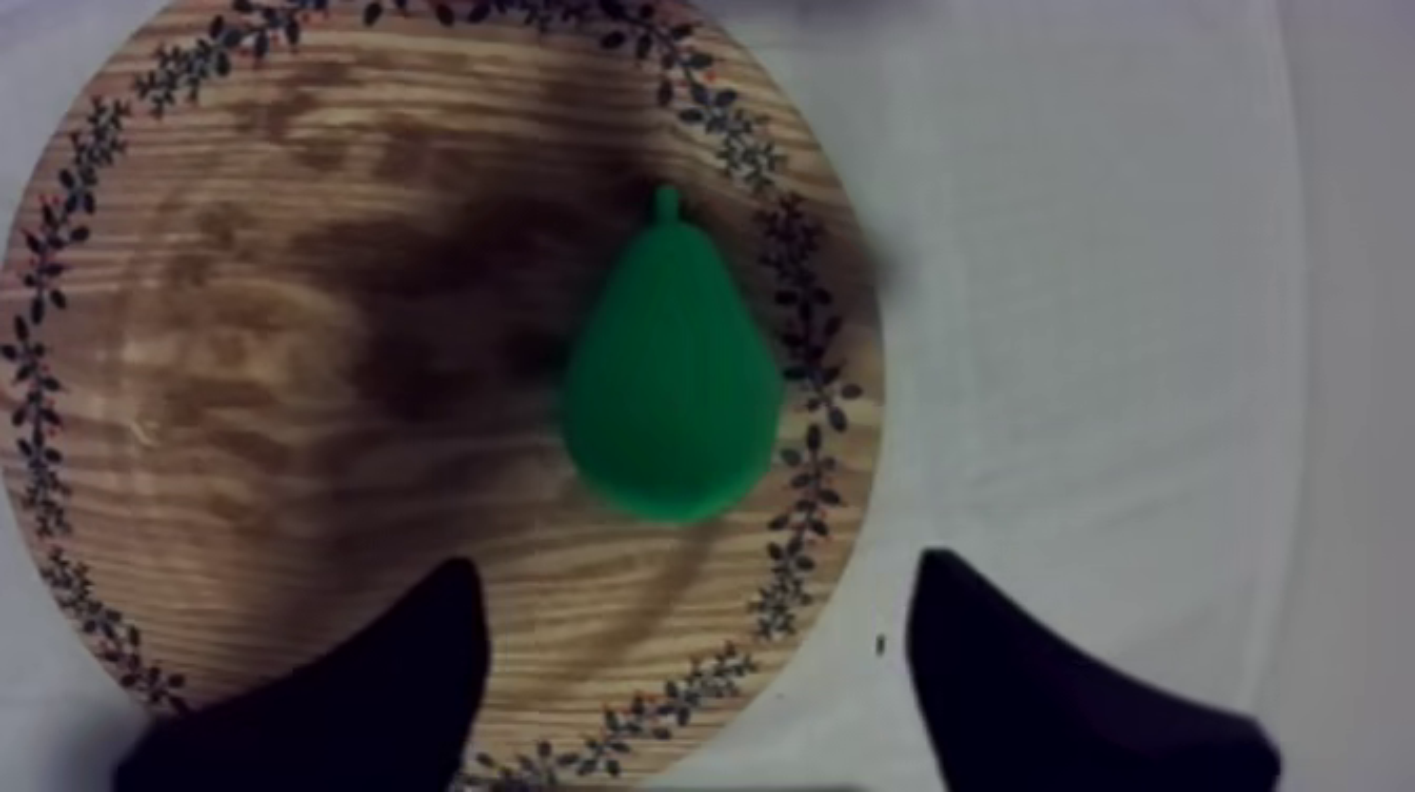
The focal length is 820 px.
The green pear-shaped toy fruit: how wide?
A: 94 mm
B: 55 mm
B
